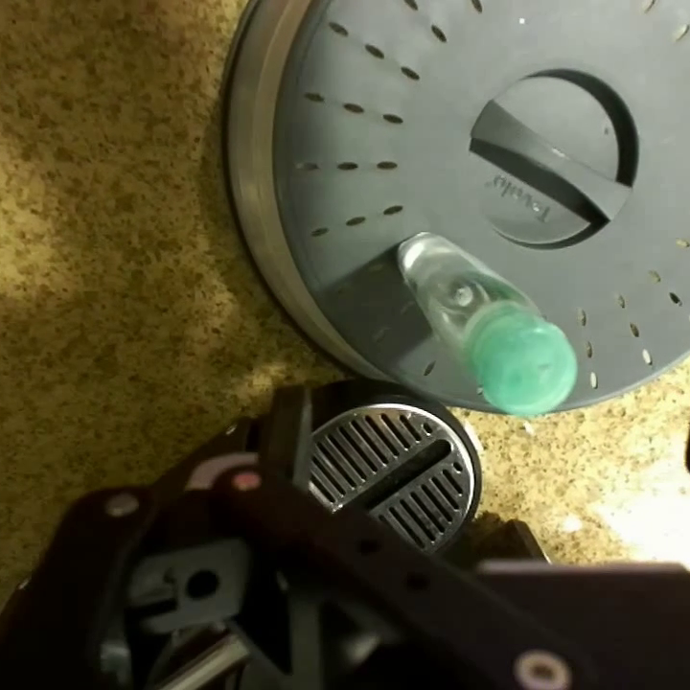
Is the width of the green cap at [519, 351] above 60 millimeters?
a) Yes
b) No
b
